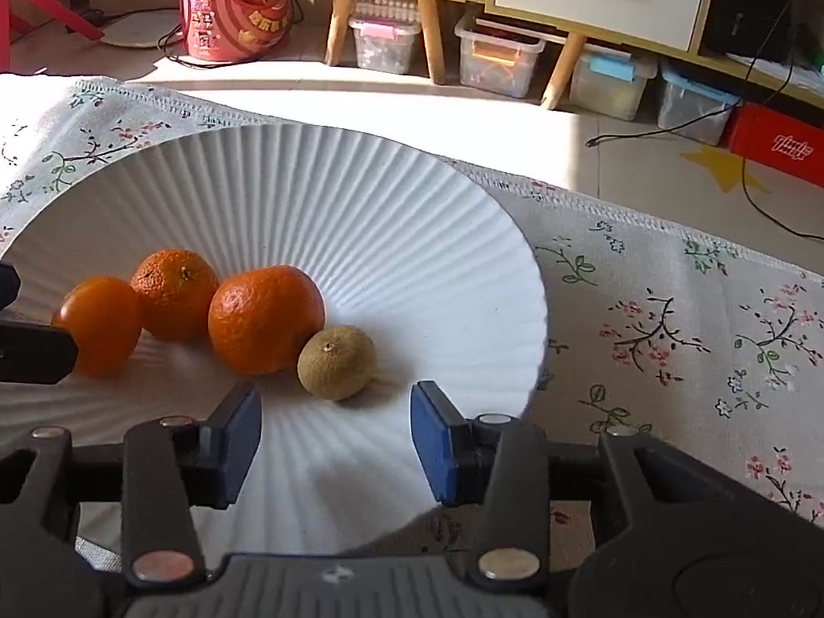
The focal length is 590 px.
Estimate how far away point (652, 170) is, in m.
0.905
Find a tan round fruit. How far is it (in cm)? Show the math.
Location: (337, 362)
Endpoints: (308, 391), (366, 334)
Size in the image = √((366 − 308)² + (391 − 334)²) = 81 px
True size ≈ 2.7 cm
Distance from the camera = focal length × true size / size in the image = 590 × 2.7 / 81 = 19.7 cm
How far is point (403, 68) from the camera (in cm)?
112.4
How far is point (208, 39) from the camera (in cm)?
116.5
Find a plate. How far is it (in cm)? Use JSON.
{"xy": [411, 255], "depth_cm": 23.6}
